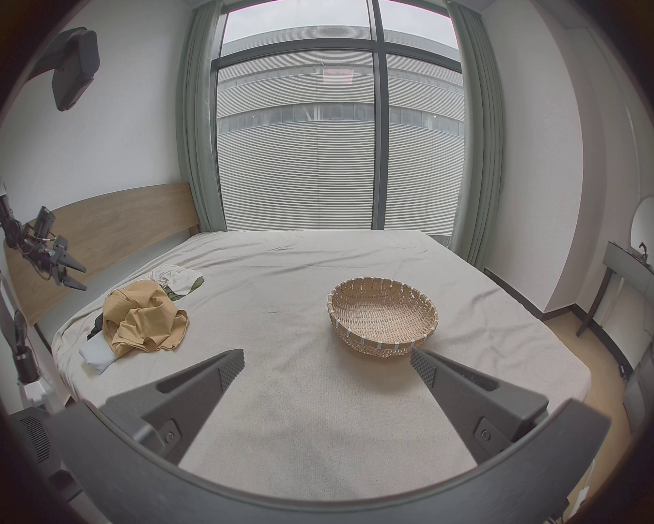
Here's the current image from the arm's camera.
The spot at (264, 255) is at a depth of 91 cm.
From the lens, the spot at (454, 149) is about 110 cm away.
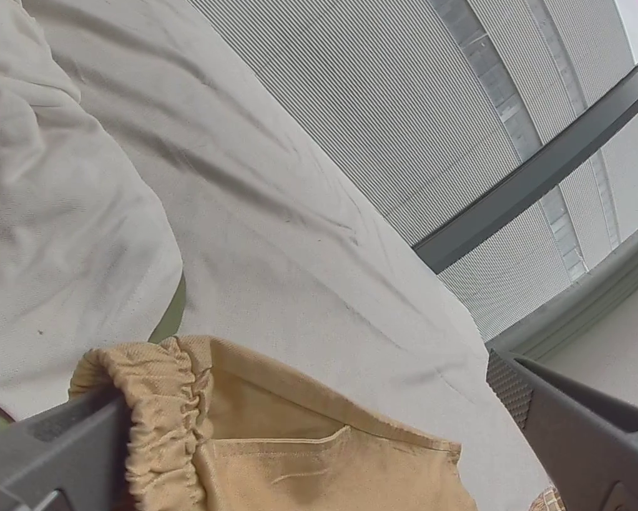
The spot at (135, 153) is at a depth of 24 cm.
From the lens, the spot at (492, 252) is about 134 cm away.
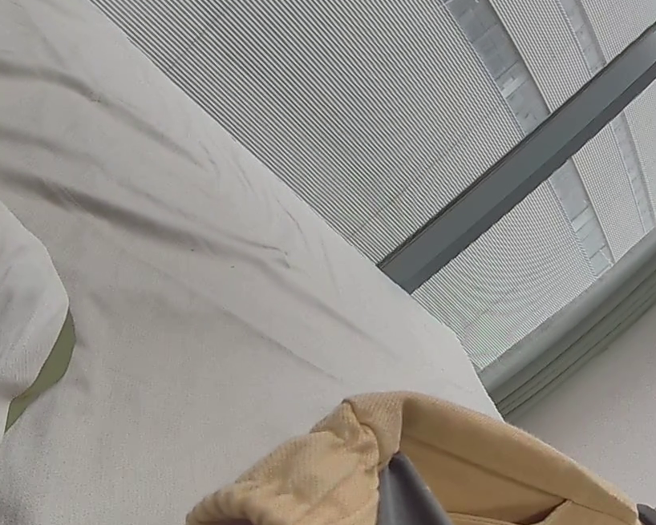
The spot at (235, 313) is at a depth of 48 cm.
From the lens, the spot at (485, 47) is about 115 cm away.
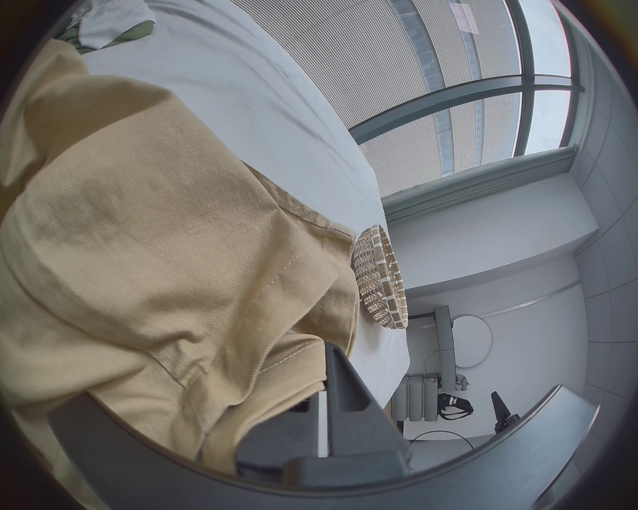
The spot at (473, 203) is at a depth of 140 cm.
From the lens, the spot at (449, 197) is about 141 cm away.
